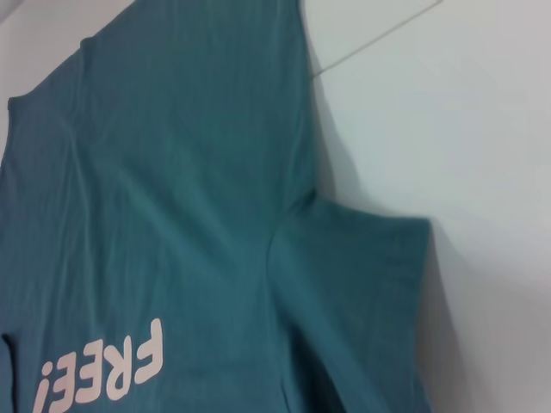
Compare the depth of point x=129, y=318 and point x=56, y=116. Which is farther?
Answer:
Point x=56, y=116
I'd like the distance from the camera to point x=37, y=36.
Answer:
91.3 centimeters
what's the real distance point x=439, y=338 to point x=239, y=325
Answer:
14.5 centimeters
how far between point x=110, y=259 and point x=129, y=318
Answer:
7.9 centimeters
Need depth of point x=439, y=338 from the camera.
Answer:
29.1 centimeters
